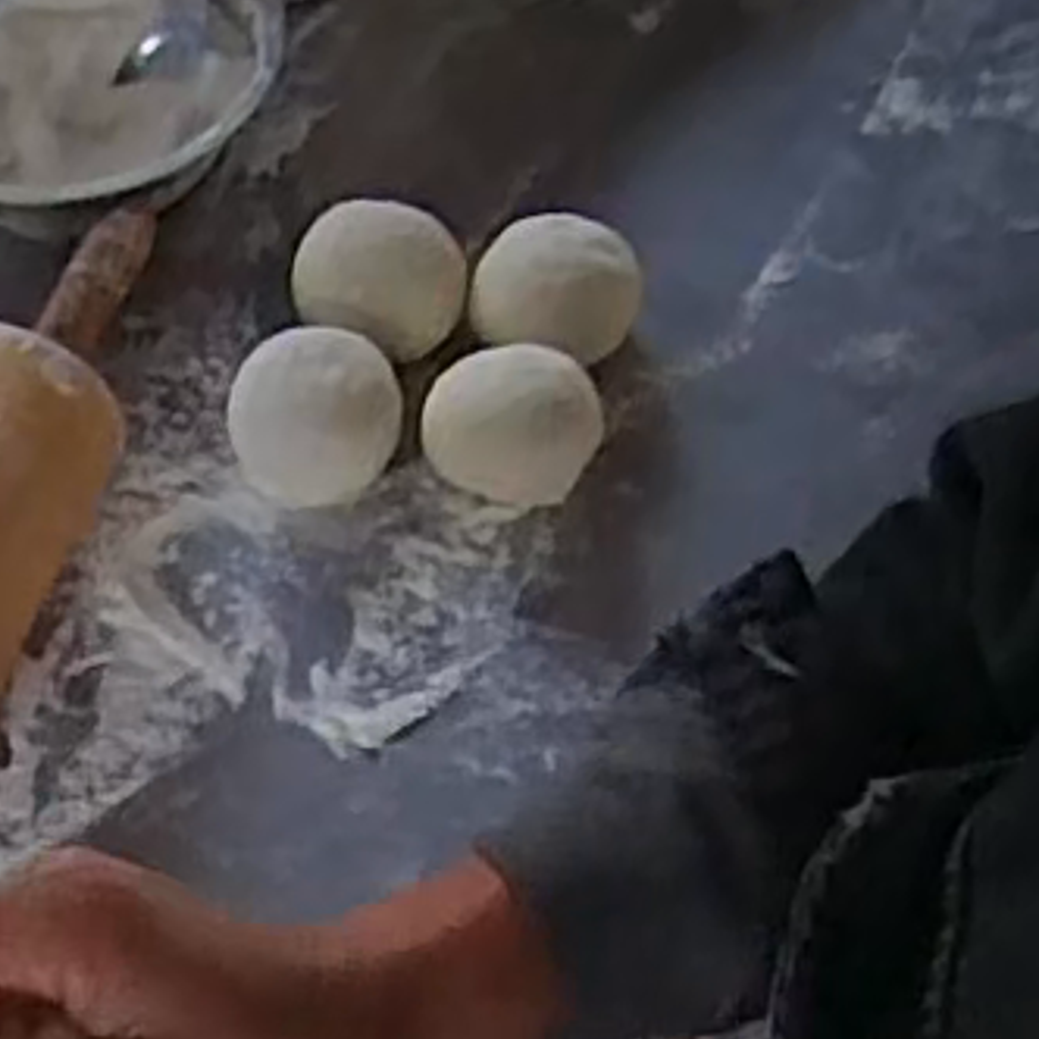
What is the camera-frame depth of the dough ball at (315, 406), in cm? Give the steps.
Edge pixels: (314, 326), (314, 510)
True size parallel to the image plane ≈ 7.3 cm
Apparent size = 510 - 326 = 184 px
Focal length ≈ 1770 px
Depth = focal length · true size / apparent size = 1770 · 7.3 / 184 = 70.2 cm
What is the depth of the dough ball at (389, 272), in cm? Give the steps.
Edge pixels: (289, 282), (469, 282)
True size parallel to the image plane ≈ 7.4 cm
Apparent size = 469 - 289 = 180 px
Depth = focal length · true size / apparent size = 1770 · 7.4 / 180 = 72.8 cm
